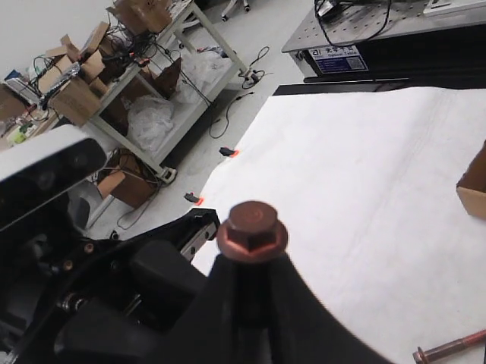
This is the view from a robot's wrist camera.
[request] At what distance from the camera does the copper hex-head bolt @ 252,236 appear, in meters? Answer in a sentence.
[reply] Measured from the camera, the copper hex-head bolt @ 252,236 is 0.094 m away.
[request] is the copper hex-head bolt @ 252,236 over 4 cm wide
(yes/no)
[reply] No.
